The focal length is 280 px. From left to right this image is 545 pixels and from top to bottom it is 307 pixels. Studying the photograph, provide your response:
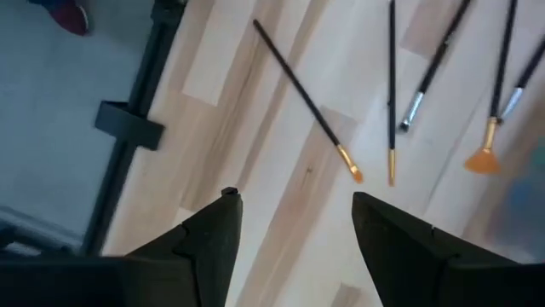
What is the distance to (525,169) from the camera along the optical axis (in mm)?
259

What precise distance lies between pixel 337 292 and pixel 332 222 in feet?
0.248

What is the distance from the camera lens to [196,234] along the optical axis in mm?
70

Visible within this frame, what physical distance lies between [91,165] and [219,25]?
0.731 m

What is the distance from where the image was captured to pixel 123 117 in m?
0.242

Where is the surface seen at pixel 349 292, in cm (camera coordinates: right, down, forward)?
(7.8, 13.8, 27.7)

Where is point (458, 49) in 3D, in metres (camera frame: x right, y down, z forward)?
(0.165, -0.094, 0.243)

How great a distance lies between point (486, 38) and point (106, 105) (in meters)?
0.341

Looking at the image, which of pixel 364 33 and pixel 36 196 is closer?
pixel 364 33

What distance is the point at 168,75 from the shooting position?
0.243 metres

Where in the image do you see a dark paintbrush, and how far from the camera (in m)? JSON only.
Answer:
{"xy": [306, 98], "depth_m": 0.247}

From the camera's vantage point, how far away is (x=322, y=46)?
0.792 feet

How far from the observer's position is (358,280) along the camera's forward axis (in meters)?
0.275

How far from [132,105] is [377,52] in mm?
223

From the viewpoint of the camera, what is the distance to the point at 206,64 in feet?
0.795

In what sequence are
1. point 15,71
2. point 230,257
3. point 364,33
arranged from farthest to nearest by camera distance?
point 15,71 → point 364,33 → point 230,257

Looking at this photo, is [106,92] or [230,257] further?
[106,92]

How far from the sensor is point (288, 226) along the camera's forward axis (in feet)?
0.873
